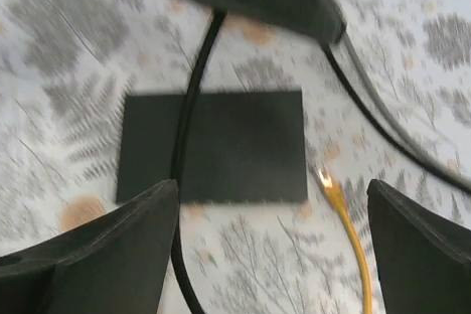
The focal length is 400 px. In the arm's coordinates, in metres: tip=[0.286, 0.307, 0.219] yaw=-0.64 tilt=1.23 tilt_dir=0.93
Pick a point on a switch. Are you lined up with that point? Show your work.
Switch: pixel (183, 155)
Spot straight below the gripper: (277, 243)
Gap right in the picture: about -0.078 m
Gap up in the picture: about 0.069 m
Picture right, in the arm's axes = (cos(yaw), sin(yaw)) = (cos(-0.64), sin(-0.64)) = (0.802, -0.597)
Picture up, in the arm's axes = (-sin(yaw), cos(yaw)) = (0.597, 0.802)
Move = gap right * picture right + gap up * picture up = -0.078 * (0.802, -0.597) + 0.069 * (0.597, 0.802) = (-0.021, 0.102) m
Target = tip + move = (0.286, 0.307) + (-0.021, 0.102) = (0.265, 0.409) m
Distance to move = sqrt((-0.021)^2 + 0.102^2) = 0.104 m
Lined up (within 0.02 m)? 0.104 >= 0.02, so no
